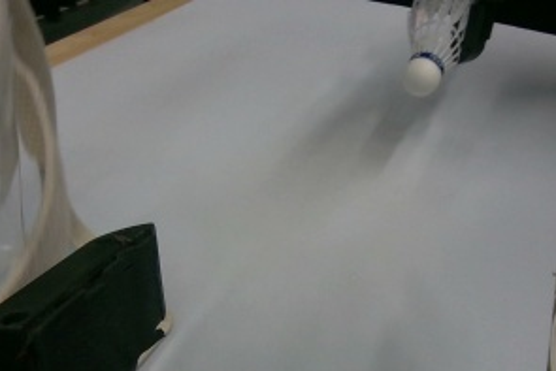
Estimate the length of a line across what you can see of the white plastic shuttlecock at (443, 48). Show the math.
True size ≈ 3.6 cm
Edges: (412, 46), (461, 50)
Size in the image = √((461 − 412)² + (50 − 46)²) = 49 px
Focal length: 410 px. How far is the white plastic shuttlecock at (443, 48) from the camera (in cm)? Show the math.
Depth = focal length × true size / size in the image = 410 × 3.6 / 49 = 30.1 cm
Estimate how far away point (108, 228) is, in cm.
27.1
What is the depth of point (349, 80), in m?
0.424
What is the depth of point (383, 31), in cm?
51.6
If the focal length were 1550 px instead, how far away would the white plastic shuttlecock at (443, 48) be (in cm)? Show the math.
Depth = focal length × true size / size in the image = 1550 × 3.6 / 49 = 113.9 cm
